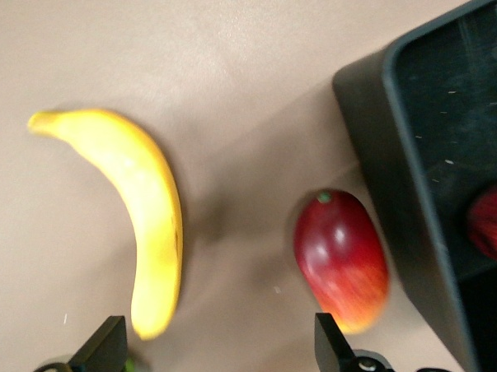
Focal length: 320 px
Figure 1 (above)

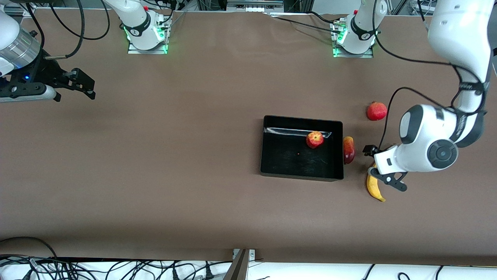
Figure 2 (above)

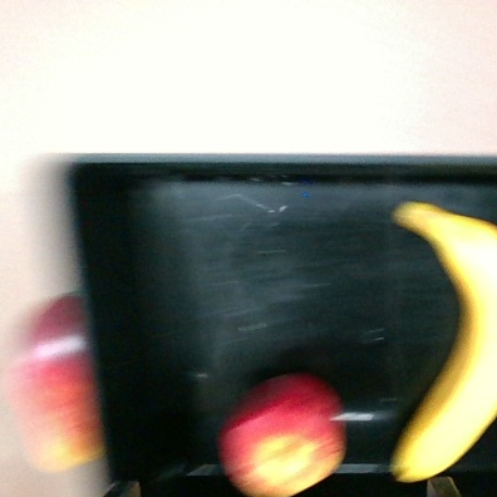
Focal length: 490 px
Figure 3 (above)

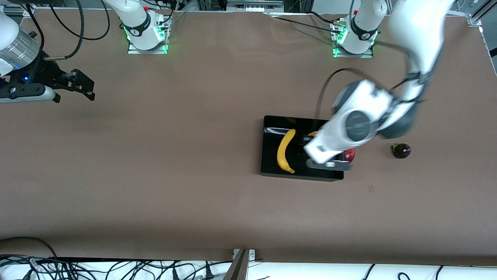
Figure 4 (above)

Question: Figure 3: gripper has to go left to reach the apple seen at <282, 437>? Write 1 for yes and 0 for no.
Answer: 1

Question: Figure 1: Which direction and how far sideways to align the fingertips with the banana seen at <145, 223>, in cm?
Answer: 6 centimeters to the left

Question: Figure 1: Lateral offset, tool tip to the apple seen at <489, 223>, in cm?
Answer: 19 centimeters to the right

